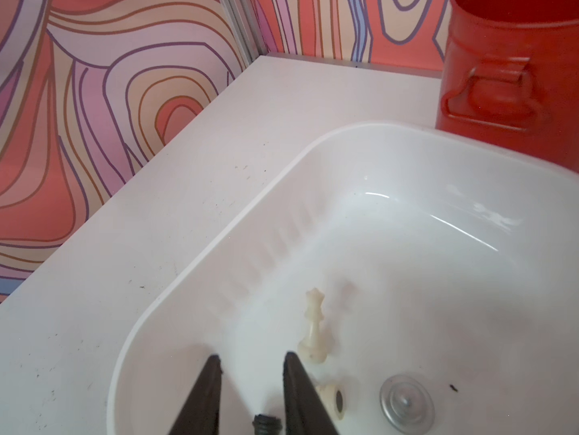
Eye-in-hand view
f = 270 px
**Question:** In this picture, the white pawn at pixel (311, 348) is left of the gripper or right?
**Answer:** Right

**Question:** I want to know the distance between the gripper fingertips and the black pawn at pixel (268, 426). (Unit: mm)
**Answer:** 99 mm

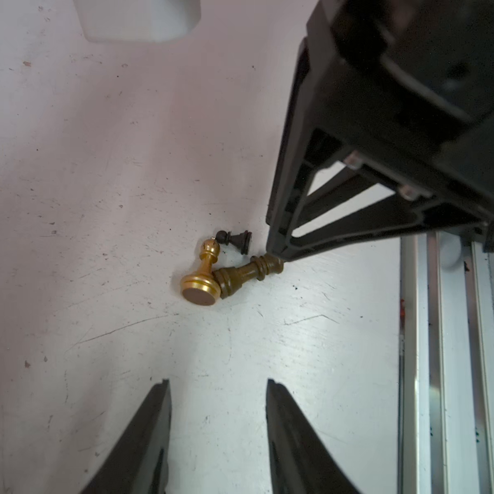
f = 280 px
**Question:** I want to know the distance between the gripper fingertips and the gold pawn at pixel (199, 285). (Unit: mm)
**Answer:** 69 mm

